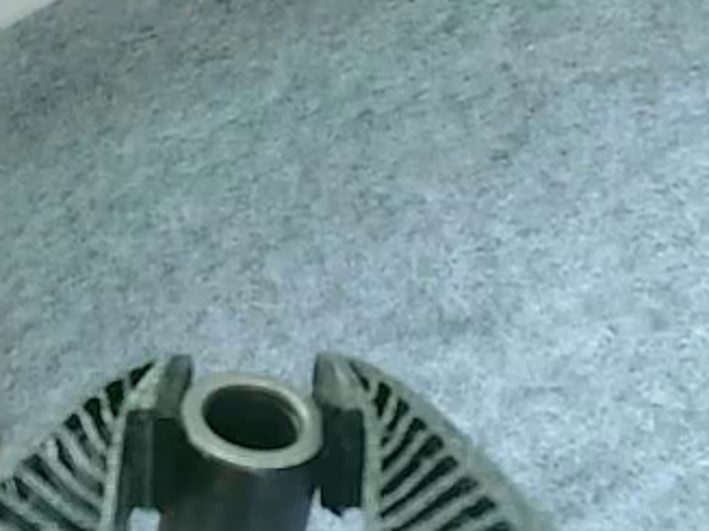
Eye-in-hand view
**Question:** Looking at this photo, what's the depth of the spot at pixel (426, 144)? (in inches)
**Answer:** 11.5 in

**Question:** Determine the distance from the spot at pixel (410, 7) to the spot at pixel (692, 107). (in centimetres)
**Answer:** 10.8 cm

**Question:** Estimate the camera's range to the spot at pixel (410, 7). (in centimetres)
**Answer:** 33.4 cm

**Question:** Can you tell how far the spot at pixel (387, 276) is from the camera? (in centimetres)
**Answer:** 26.6 cm

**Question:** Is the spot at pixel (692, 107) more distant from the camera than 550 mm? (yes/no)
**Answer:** no

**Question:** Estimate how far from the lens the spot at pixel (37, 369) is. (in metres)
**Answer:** 0.289 m

